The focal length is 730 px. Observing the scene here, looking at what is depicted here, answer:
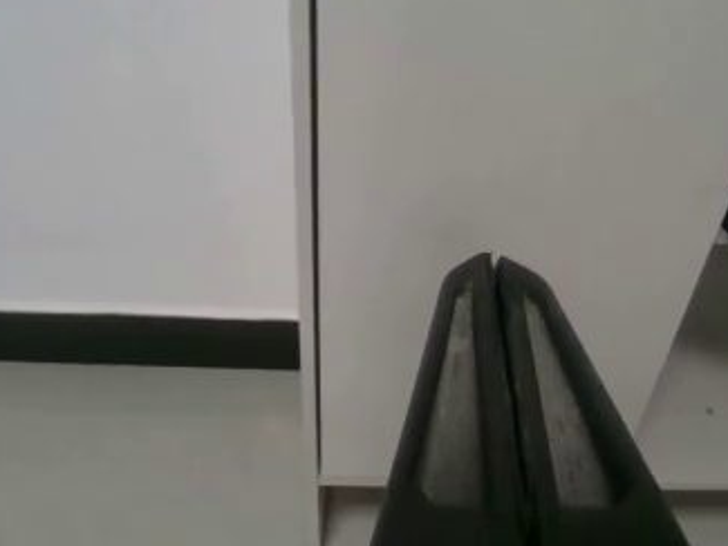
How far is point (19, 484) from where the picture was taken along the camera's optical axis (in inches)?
29.98

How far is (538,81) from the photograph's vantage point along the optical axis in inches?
14.65

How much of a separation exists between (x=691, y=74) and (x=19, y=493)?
2.346 feet

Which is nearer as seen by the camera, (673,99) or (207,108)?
(673,99)

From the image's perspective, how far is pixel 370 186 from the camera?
0.41 m

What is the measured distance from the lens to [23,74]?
2.242ft

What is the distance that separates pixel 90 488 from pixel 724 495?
66.1 centimetres

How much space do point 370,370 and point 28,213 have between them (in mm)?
453

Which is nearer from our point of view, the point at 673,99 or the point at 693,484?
the point at 673,99

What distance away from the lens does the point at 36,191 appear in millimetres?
753

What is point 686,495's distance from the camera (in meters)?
0.74

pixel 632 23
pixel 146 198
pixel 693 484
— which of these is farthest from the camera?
pixel 146 198

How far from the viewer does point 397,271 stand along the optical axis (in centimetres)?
44.4

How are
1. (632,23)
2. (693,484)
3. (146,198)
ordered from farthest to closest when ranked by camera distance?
(146,198)
(693,484)
(632,23)

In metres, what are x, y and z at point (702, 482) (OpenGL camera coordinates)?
(0.298, -0.184, -0.611)

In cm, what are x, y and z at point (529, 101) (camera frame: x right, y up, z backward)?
(8.6, 8.9, -37.9)

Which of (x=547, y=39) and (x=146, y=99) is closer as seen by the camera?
(x=547, y=39)

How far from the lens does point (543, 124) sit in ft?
1.27

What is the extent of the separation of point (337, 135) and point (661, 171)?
185 millimetres

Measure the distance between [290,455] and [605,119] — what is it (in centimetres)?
52.9

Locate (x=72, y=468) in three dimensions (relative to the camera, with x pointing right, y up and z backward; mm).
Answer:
(-298, -203, -775)

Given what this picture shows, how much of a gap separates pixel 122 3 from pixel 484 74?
39.6cm

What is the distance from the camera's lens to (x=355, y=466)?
1.839 feet
